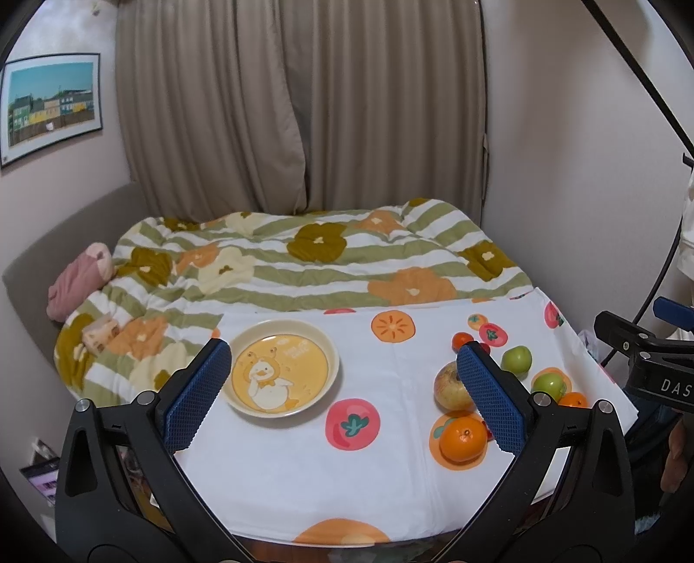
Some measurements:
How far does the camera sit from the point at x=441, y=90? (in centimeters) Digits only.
115.1
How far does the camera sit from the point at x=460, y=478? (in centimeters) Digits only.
23.0
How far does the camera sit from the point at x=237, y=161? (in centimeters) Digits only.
128.8
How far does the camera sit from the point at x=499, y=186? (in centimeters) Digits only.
123.7
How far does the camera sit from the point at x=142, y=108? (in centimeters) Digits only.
100.1
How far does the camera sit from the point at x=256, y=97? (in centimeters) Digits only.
105.9
